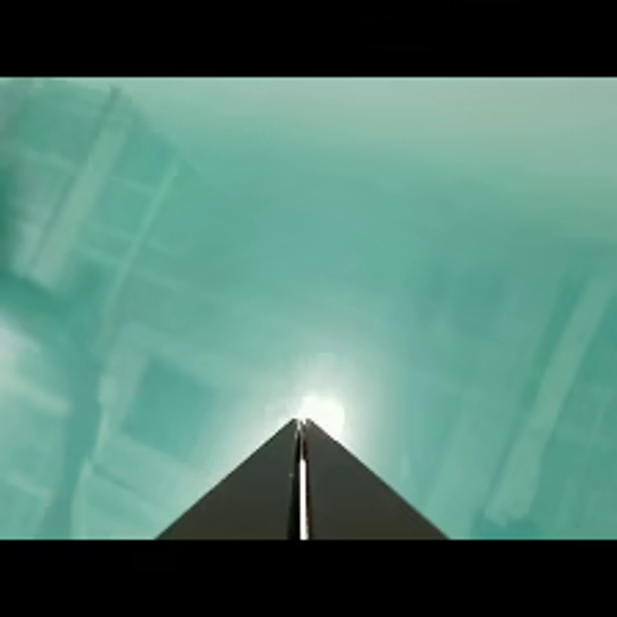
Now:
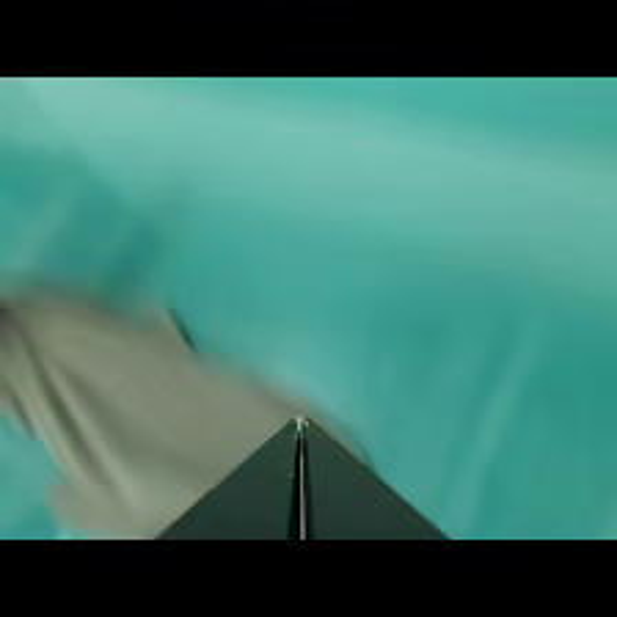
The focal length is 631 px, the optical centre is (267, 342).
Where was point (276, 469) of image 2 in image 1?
on the gripper
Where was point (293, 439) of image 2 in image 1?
on the gripper
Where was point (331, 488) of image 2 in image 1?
on the gripper
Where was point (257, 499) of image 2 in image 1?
on the gripper
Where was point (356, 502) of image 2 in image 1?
on the gripper
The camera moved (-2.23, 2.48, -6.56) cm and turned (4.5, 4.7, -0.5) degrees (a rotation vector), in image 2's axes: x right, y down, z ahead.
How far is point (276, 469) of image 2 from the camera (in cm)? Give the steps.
Same point in image 1: it moves with the camera, so can't triangulate
Estimated depth ~ 13.3 cm
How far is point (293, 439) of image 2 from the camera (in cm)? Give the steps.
Same point in image 1: it moves with the camera, so can't triangulate
Estimated depth ~ 15.3 cm
